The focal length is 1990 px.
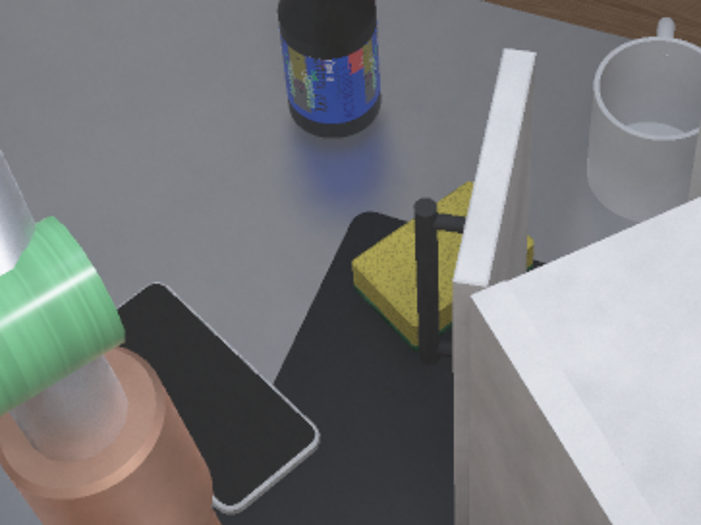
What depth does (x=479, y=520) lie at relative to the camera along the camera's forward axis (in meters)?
0.93

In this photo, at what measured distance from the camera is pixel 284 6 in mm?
1151

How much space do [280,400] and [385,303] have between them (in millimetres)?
81

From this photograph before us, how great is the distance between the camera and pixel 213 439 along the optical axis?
1.09 metres

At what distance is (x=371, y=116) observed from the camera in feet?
3.99

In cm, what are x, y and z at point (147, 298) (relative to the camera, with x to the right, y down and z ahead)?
(-11.7, 2.1, 114.6)

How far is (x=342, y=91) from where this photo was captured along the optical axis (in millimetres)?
1180

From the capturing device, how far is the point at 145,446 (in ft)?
2.52

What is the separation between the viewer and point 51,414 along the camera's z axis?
74.2 cm

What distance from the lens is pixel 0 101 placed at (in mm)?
1245

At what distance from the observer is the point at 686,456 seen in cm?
73.9

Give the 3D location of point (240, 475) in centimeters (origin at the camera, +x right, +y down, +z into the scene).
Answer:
(-6.0, 11.6, 107.9)

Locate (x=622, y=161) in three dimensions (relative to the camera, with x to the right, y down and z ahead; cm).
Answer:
(15.5, -5.8, 113.2)
